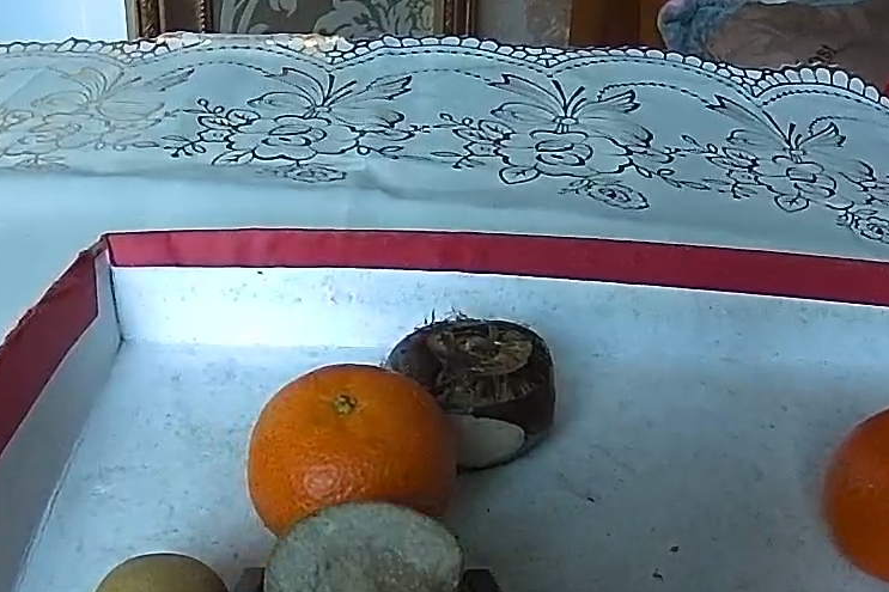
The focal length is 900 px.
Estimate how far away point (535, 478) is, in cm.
21.1
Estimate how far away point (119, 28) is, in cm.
72.3
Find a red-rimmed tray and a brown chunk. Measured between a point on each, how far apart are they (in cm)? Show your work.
Red-rimmed tray: at (565, 257), depth ≈ 24.2 cm
Brown chunk: at (478, 386), depth ≈ 20.4 cm
Difference across the image ≈ 4.6 cm
Depth difference = 24.2 − 20.4 = 3.8 cm
Distance = √(difference across the image² + depth difference²) = √(4.6² + 3.8²) = 6.0 cm
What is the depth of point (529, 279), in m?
0.242
